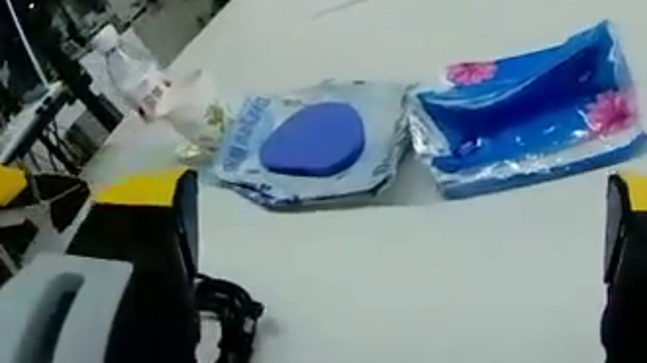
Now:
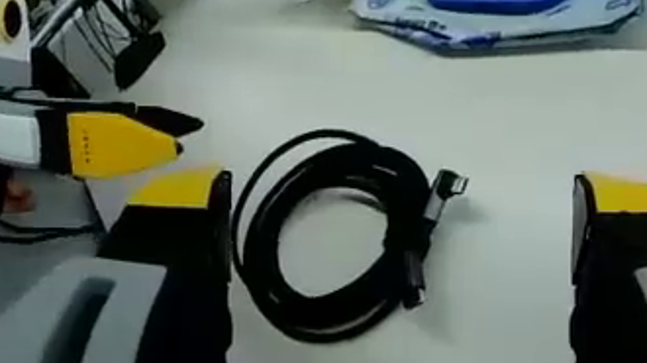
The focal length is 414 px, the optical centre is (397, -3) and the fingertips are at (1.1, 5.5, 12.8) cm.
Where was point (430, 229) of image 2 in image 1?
[250, 339]
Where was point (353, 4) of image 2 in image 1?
[214, 167]
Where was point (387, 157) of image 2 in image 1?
[224, 287]
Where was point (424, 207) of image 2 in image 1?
[242, 324]
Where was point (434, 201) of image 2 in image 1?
[248, 320]
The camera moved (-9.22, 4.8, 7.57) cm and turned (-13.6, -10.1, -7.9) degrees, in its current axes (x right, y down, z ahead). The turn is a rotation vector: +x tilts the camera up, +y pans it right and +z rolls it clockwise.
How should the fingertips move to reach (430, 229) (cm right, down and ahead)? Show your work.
In image 1: (250, 339)
Lens distortion: too large to triangulate
Depth by eye ≈ 15.1 cm
Right of the camera ≈ 1.4 cm
Down from the camera ≈ 9.6 cm
From the fingertips = (right, down, depth) - fingertips = (1.4, 9.6, 15.1) - (1.1, 5.5, 12.8) = (0.3, 4.1, 2.3) cm
Between the fingers? no
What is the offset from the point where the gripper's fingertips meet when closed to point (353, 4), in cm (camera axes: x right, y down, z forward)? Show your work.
In image 1: (214, 167)
Lens distortion: too large to triangulate
Depth by eye ≈ 32.1 cm
Right of the camera = (x - centre x) * depth / focal length = (353 - 397) * 32.1 / 414 = -3.4 cm
Down from the camera = (y - centre y) * depth / focal length = (4 - (-3)) * 32.1 / 414 = 0.5 cm
From the fingertips = (right, down, depth) - fingertips = (-3.4, 0.5, 32.1) - (1.1, 5.5, 12.8) = (-4.5, -5.0, 19.3) cm
Between the fingers? no
